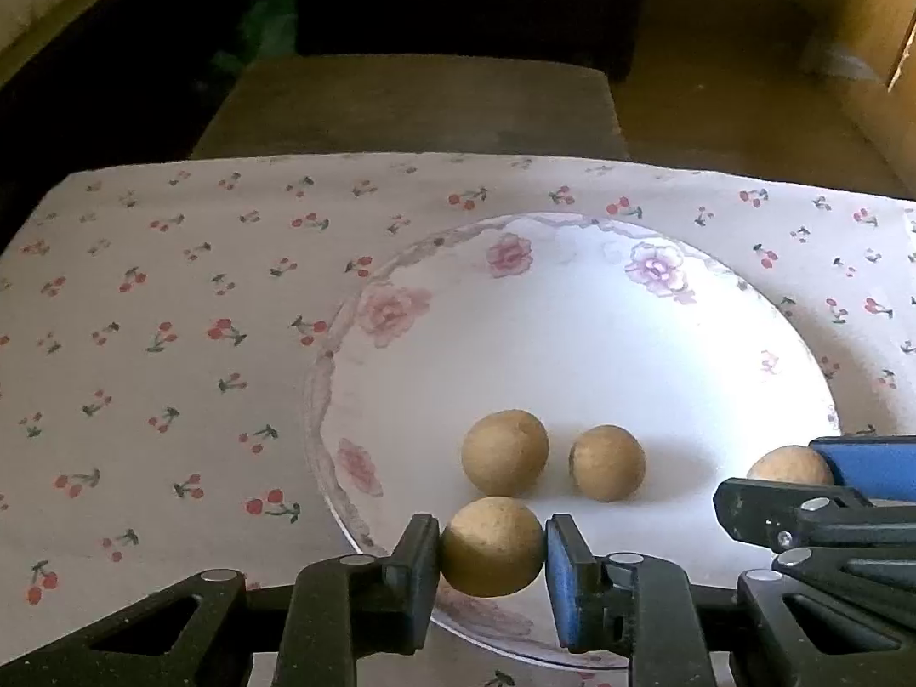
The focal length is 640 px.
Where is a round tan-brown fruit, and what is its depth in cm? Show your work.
Location: (492, 537)
Edges: (492, 496), (492, 596)
Span in the image = 596 − 496 = 100 px
True span ≈ 2.4 cm
Distance = focal length × true span ÷ span in the image = 640 × 2.4 ÷ 100 = 15.4 cm
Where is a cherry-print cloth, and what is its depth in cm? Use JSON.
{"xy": [100, 438], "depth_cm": 21.2}
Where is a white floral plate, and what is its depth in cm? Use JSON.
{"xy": [583, 322], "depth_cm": 25.7}
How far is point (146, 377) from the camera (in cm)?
23.2
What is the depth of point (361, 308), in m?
0.224
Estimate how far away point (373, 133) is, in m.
0.364
